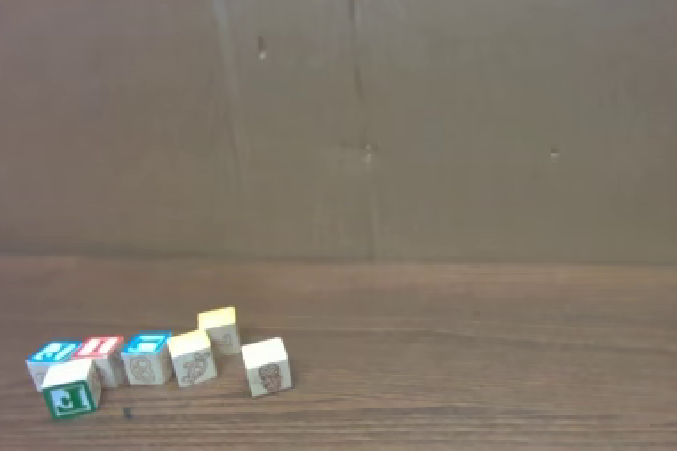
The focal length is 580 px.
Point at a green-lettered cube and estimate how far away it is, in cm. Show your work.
Location: (73, 389)
Endpoints: (64, 362), (77, 414)
Size in the image = sqrt((77 - 64)^2 + (414 - 362)^2) = 54 px
Actual size: about 4.0 cm
Distance = focal length * actual size / size in the image = 580 * 4.0 / 54 = 43.0 cm
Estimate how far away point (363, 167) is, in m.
0.62
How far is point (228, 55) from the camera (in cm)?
59.1
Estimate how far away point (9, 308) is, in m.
0.60
